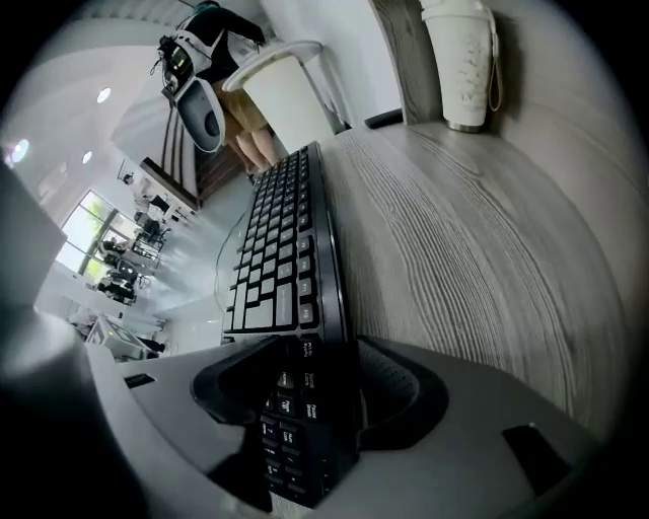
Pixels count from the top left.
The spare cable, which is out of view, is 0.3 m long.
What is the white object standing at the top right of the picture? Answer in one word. Tumbler
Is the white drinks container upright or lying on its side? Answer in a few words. It is upright
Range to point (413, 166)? 5.9 in or so.
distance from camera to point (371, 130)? Close to 8.8 in.
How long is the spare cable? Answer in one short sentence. The spare cable is 0.3 m long.
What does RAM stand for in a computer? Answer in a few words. Random access memory
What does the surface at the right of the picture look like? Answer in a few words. Grey with wood grain
